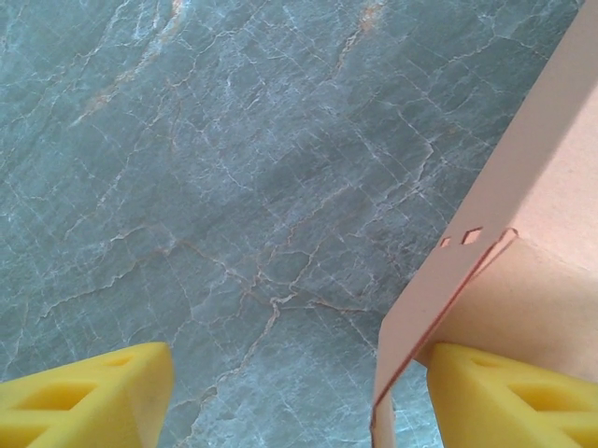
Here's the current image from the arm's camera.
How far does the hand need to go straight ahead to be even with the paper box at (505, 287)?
0.9 cm
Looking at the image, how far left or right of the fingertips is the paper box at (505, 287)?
right 5.3 cm
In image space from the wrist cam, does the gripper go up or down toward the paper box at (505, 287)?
up
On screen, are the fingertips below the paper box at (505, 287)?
yes
